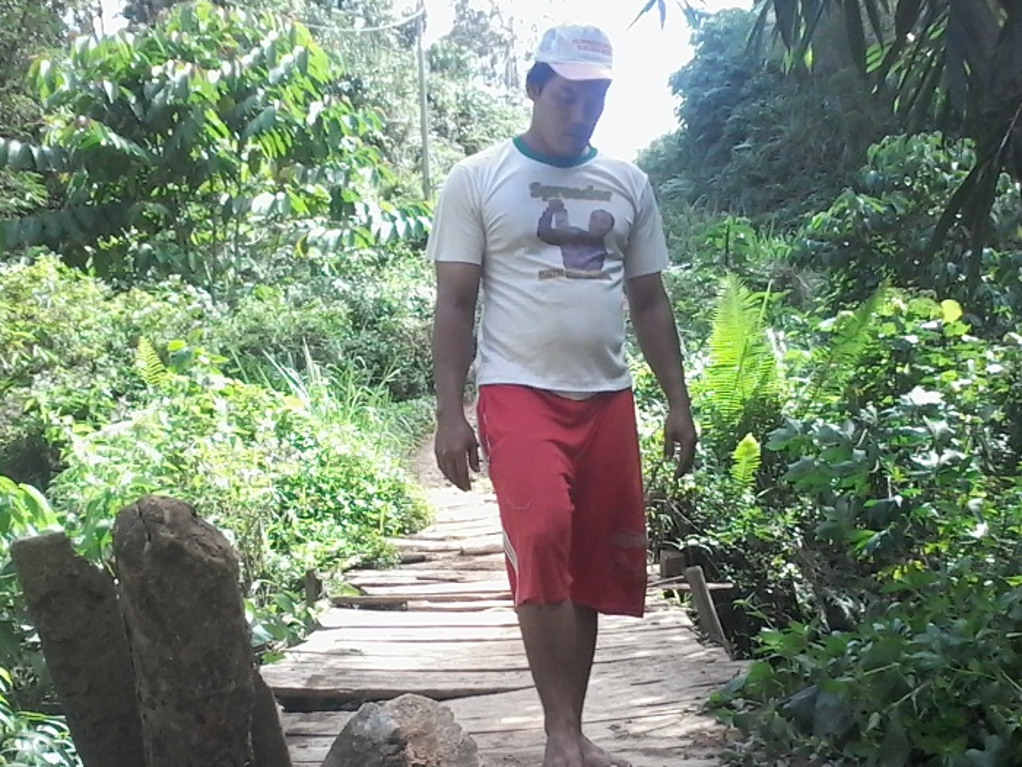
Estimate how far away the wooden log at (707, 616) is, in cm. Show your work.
Edges: (696, 565), (730, 656)
Real size ≈ 41.2 cm
Size in the image = √((730 - 696)² + (656 - 565)²) = 97 px
Focal length ≈ 1180 px
Distance from the camera = focal length · real size / size in the image = 1180 · 41.2 / 97 = 501.2 cm
